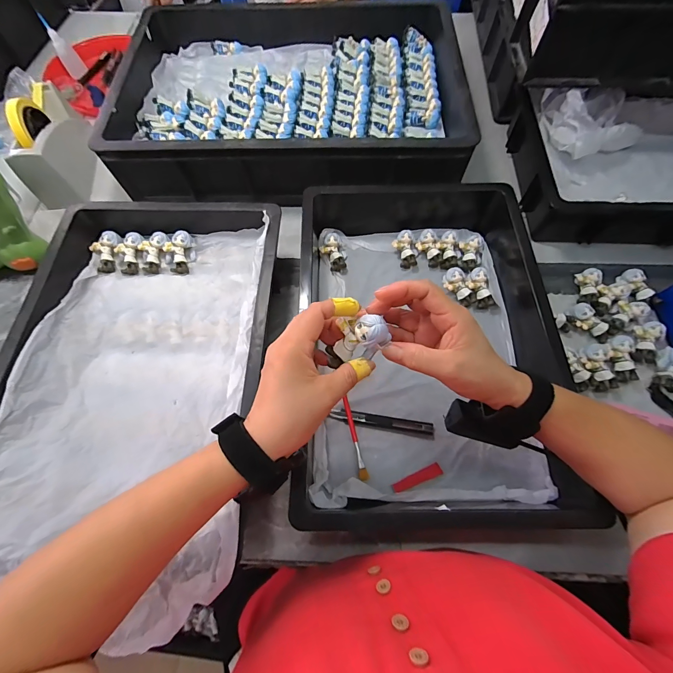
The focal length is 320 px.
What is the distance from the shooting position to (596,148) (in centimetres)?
52.8

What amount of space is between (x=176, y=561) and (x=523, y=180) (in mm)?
728

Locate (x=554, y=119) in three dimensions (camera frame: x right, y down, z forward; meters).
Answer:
(0.359, -0.356, 0.533)

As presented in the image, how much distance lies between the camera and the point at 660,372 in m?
0.41

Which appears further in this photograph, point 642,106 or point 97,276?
point 642,106

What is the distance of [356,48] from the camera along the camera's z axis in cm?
62.3

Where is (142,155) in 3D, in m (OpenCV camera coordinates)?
(-0.294, -0.275, 0.492)

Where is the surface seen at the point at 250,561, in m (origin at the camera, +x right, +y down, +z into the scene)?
(-0.100, 0.262, 0.378)

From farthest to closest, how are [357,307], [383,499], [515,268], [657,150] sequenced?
[657,150] → [515,268] → [383,499] → [357,307]

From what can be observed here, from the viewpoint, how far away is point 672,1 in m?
0.40

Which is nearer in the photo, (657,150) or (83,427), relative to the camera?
(83,427)

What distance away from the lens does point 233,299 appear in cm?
46.5

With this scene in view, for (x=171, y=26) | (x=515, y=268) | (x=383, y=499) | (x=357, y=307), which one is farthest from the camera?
(x=171, y=26)

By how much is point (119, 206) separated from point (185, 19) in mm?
469

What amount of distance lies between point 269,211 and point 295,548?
0.44 m

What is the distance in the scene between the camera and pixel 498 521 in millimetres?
328

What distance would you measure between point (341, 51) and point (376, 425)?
0.69 metres

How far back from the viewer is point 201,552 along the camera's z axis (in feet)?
0.96

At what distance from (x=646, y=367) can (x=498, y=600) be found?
0.38 meters

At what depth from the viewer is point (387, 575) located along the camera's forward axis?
266mm

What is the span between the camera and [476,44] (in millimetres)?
746

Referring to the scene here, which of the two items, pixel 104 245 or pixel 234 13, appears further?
pixel 234 13

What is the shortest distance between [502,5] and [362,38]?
25.9 cm
